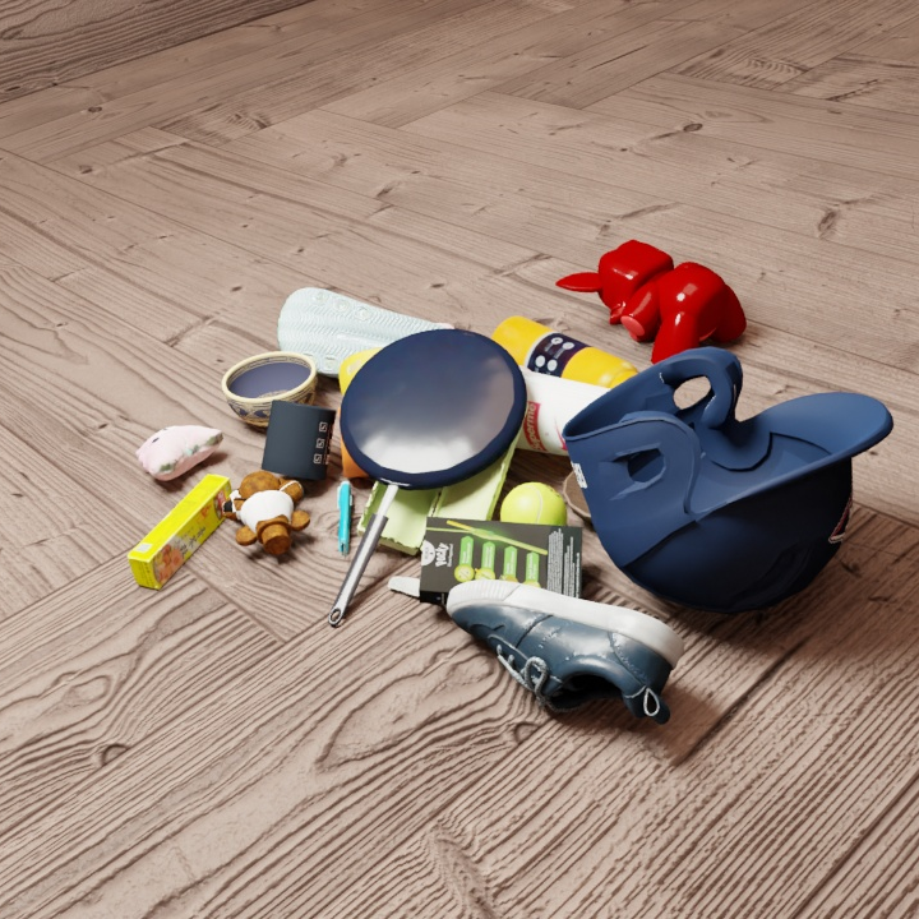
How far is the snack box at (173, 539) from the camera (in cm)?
122.3
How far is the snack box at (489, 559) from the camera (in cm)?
109.3
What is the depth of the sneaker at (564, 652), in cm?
98.4
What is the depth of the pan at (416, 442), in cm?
117.5
